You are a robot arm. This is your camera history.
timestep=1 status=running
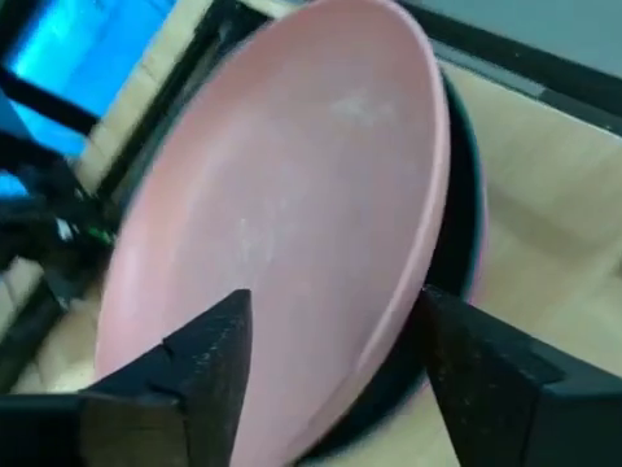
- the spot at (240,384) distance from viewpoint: 9 centimetres.
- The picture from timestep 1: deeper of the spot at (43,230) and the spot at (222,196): The spot at (43,230).
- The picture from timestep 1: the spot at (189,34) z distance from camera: 55 centimetres.
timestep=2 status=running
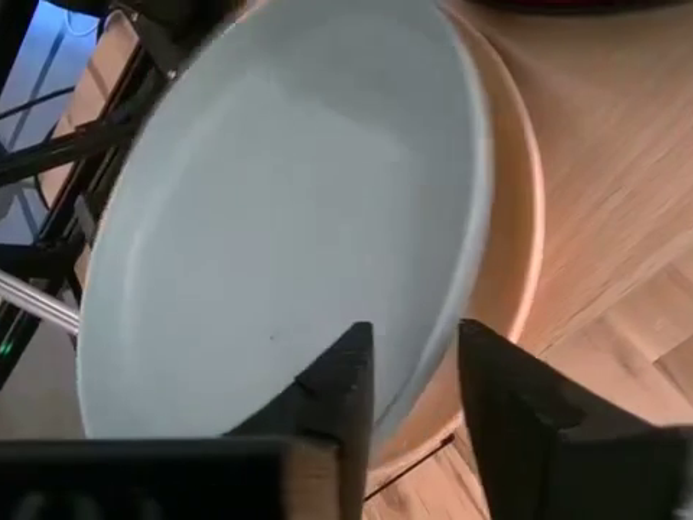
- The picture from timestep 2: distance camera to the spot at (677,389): 24 centimetres.
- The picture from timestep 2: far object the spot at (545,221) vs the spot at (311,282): The spot at (311,282).
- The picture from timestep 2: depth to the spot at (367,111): 17 centimetres.
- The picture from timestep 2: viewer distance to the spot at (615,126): 13 centimetres.
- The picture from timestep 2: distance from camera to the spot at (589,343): 26 centimetres.
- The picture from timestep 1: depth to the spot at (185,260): 22 centimetres.
